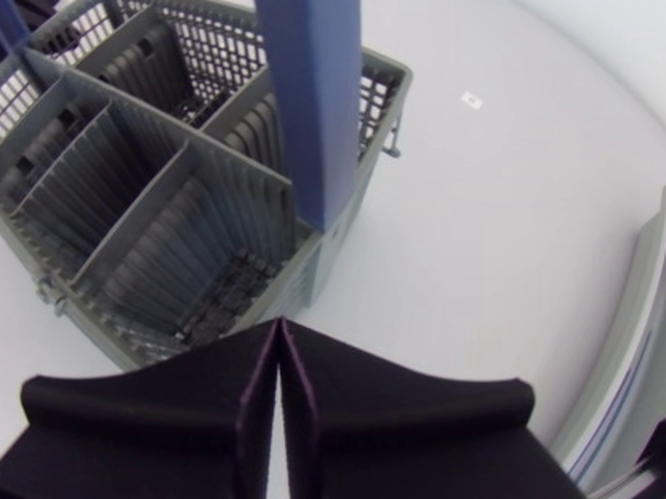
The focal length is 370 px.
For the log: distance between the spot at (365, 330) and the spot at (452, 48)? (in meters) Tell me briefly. ~0.292 meters
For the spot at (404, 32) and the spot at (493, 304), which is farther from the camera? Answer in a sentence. It's the spot at (404, 32).
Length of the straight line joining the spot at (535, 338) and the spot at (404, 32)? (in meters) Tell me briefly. Looks like 0.306 meters.
